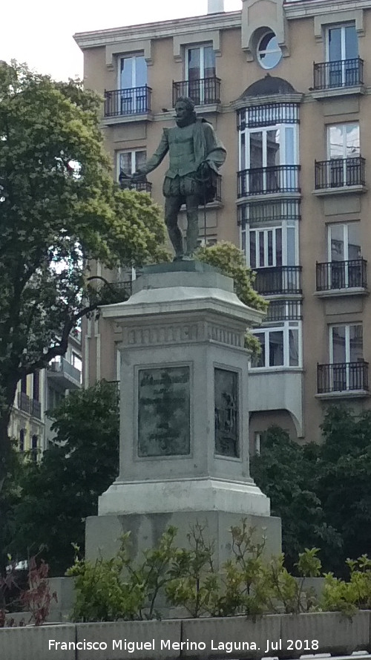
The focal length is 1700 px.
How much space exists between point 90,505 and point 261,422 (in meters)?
17.1

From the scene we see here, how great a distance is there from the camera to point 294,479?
137 ft

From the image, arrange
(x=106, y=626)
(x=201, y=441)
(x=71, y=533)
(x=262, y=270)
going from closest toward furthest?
(x=106, y=626), (x=201, y=441), (x=71, y=533), (x=262, y=270)

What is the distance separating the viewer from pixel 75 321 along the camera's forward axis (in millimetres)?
41375

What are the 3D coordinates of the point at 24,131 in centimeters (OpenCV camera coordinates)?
(-360, -444, 3800)

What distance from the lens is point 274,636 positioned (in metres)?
16.6

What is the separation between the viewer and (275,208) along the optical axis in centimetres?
5559

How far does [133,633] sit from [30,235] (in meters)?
22.1

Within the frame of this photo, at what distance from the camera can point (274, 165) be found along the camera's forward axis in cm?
5594

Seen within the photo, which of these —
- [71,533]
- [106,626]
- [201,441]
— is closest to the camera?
[106,626]

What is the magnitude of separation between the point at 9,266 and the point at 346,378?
18.5m

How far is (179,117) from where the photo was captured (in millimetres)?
22188

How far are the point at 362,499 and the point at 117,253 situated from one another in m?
8.69

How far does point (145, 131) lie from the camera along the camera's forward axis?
192 ft

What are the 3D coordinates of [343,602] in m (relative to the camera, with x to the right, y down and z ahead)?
(1.60, 2.75, 17.20)

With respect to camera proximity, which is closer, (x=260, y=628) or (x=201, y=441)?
(x=260, y=628)

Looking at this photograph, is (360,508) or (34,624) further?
(360,508)

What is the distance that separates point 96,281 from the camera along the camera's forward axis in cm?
5272

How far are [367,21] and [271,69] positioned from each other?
3.77m

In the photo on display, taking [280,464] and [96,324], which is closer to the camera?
[280,464]

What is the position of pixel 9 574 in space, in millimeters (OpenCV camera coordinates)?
(-1811, 2509, 17500)

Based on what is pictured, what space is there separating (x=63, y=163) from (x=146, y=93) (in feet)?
66.7

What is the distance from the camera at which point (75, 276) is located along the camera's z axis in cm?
4034
